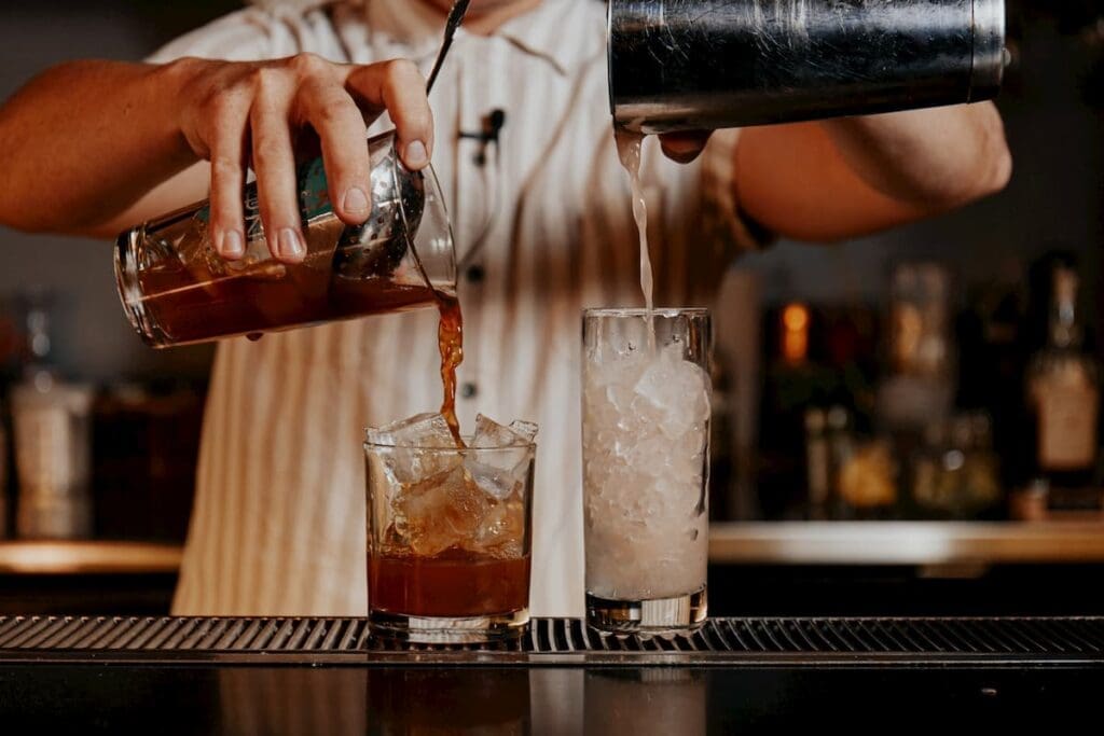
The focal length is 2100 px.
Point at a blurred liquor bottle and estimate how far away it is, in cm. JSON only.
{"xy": [915, 368], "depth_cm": 213.6}
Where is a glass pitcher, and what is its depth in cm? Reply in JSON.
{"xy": [274, 287], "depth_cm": 97.6}
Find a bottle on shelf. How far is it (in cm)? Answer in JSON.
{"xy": [51, 440], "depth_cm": 201.9}
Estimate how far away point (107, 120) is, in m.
1.12
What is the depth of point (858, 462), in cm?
205.5
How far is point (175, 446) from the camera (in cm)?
206.7
